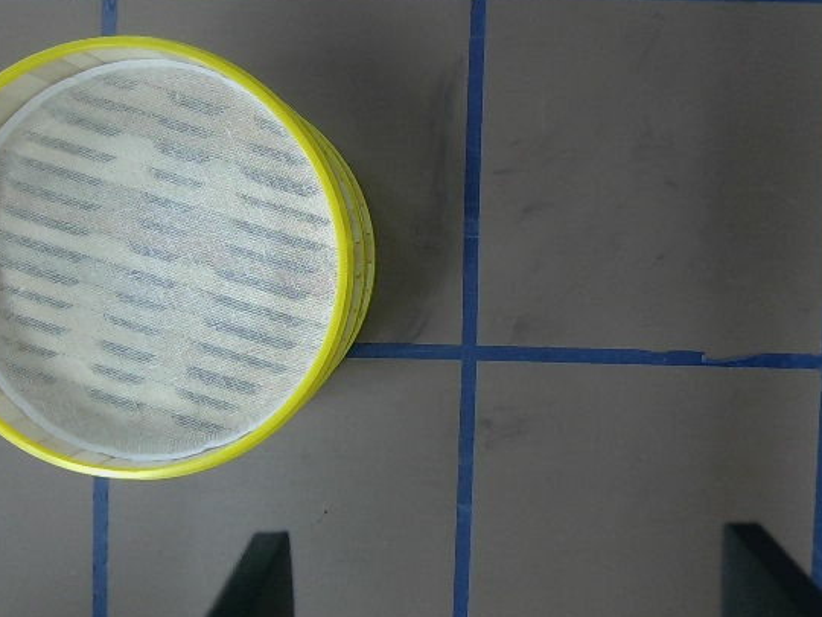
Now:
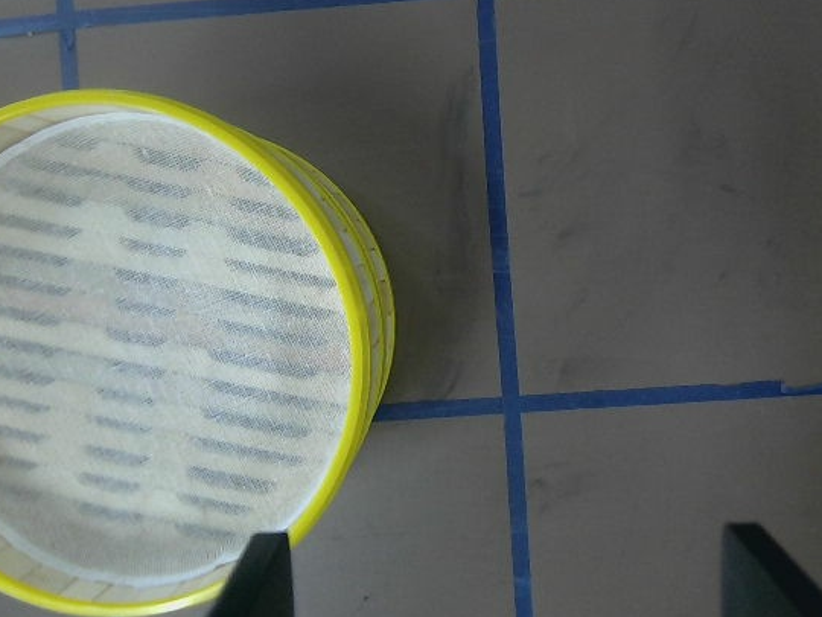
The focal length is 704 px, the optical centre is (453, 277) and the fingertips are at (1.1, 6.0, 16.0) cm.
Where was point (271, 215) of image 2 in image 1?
[279, 159]
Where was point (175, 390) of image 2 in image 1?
[183, 300]
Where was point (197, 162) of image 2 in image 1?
[221, 108]
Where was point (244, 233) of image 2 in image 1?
[255, 173]
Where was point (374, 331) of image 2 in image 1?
[358, 265]
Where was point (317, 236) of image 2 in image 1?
[320, 179]
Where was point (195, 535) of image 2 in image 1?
[187, 425]
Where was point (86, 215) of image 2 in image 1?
[120, 145]
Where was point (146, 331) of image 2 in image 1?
[163, 247]
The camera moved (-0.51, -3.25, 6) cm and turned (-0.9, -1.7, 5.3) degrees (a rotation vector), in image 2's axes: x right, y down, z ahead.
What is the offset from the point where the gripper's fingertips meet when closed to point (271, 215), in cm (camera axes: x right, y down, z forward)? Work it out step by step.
Match in image 1: (279, 159)
Lens distortion: small
Without the rotation = (279, 159) rotated by (0.9, 1.7, -5.3) degrees = (290, 164)
Shift in y = 164 - 215 = -51 px
Pixels from centre = 164 - 277 = -113 px
Depth = (focal length × move down - pixels from centre × move ahead) / shift = (704 × (-3.25) - (-113) × 6) / (-51) = (-2288 - (-678)) / (-51) = -1610 / (-51) = 31.6 cm
Right of the camera = (x - centre x) × depth / focal length = (271 - 453) × 31.6 / 704 = -8.2 cm
Down from the camera = (y - centre y) × depth / focal length = (215 - 277) × 31.6 / 704 = -2.8 cm
Offset = (right, down, depth) - fingertips = (-8.2, -2.8, 31.6) - (1.1, 6.0, 16.0) = (-9.3, -8.8, 15.6) cm
Between the fingers? no
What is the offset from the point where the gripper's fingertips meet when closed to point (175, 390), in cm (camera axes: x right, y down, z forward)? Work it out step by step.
Match in image 1: (183, 300)
Lens distortion: small
Without the rotation = (183, 300) rotated by (0.9, 1.7, -5.3) degrees = (210, 312)
Shift in y = 312 - 390 = -78 px
Pixels from centre = 312 - 277 = 35 px
Depth = (focal length × move down - pixels from centre × move ahead) / shift = (704 × (-3.25) - 35 × 6) / (-78) = (-2288 - 210) / (-78) = -2498 / (-78) = 32.0 cm
Right of the camera = (x - centre x) × depth / focal length = (175 - 453) × 32.0 / 704 = -12.6 cm
Down from the camera = (y - centre y) × depth / focal length = (390 - 277) × 32.0 / 704 = 5.1 cm
Offset = (right, down, depth) - fingertips = (-12.6, 5.1, 32.0) - (1.1, 6.0, 16.0) = (-13.7, -0.9, 16.0) cm
Between the fingers? no
